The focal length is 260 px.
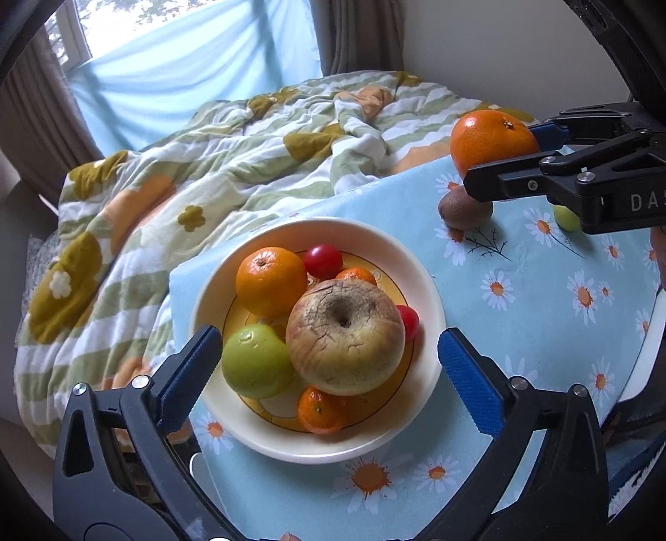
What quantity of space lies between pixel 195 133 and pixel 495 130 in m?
0.856

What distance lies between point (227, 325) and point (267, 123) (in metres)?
0.846

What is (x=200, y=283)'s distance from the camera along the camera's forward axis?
0.253 metres

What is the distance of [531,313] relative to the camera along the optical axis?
0.616 ft

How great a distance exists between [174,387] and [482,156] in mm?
164

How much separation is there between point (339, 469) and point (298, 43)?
163.6 centimetres

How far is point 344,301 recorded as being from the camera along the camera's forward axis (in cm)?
14.4

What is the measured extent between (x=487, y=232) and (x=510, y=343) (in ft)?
0.408

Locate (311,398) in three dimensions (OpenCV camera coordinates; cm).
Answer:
(-1.3, 9.2, 14.6)

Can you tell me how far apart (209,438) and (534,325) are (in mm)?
310

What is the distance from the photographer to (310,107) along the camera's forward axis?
2.683 ft

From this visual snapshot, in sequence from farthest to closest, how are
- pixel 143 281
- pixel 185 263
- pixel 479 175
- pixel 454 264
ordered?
pixel 143 281
pixel 185 263
pixel 454 264
pixel 479 175

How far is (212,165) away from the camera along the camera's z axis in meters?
0.672

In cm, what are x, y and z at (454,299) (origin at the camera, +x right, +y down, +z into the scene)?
(11.1, 4.0, 21.1)

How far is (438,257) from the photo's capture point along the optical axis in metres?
0.237

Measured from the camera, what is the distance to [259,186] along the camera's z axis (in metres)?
0.608

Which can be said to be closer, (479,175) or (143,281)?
(479,175)

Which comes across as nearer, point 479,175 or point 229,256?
point 479,175

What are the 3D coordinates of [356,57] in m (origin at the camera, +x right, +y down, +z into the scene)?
(0.140, -1.090, 1.107)

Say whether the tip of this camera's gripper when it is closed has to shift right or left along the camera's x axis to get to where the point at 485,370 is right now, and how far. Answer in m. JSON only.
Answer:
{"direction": "right", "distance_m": 0.055}

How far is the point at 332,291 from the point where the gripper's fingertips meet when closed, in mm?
23

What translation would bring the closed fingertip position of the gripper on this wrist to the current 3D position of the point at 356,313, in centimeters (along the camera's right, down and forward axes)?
(1.4, -0.2, 1.0)

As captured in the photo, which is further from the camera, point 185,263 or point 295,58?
point 295,58

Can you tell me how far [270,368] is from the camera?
0.492ft

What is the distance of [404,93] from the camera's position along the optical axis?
2.754 ft

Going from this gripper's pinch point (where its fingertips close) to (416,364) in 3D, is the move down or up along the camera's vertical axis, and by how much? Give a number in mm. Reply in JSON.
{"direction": "down", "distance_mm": 46}

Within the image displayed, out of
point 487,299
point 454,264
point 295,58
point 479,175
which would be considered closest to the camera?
point 479,175
